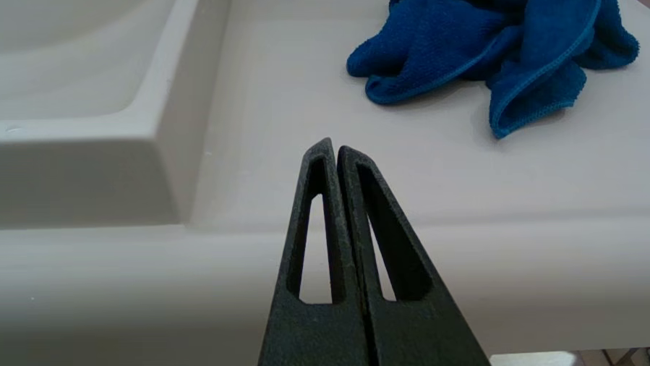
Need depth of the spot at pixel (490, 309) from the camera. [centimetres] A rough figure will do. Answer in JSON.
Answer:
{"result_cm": 22}
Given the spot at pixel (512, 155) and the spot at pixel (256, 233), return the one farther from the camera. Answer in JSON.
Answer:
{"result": "spot at pixel (512, 155)"}
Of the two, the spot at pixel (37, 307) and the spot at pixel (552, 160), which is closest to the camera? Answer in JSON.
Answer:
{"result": "spot at pixel (37, 307)"}
